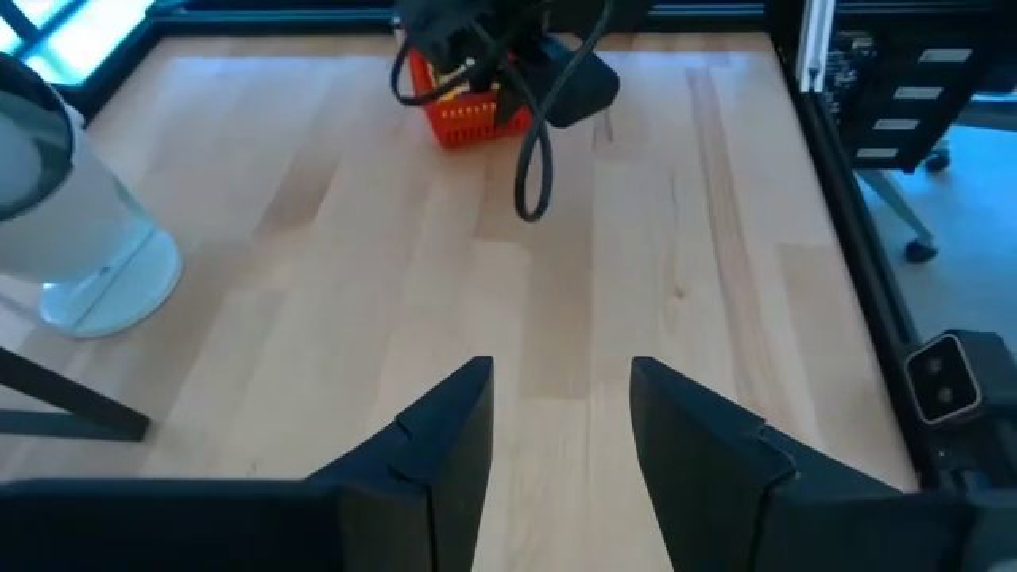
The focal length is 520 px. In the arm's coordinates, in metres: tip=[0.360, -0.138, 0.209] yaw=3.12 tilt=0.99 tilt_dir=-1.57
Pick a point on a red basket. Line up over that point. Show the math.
Red basket: at (461, 113)
Spot straight below the gripper: (544, 561)
Error right in the picture ≈ -0.061 m
Error up in the picture ≈ 0.342 m
Picture right, in the arm's axes = (cos(yaw), sin(yaw)) = (cos(3.12), sin(3.12)) = (-1.000, 0.022)
Picture up, in the arm's axes = (-sin(yaw), cos(yaw)) = (-0.022, -1.000)
Move = error right × picture right + error up × picture up = -0.061 × (-1.000, 0.022) + 0.342 × (-0.022, -1.000) = (0.053, -0.343) m
Goal = tip + move = (0.360, -0.138) + (0.053, -0.343) = (0.413, -0.481) m
Length of the move = √(0.053² + (-0.343)²) = 0.347 m
Lined up before the move (within 0.02 m)? 0.347 ≥ 0.02, so no
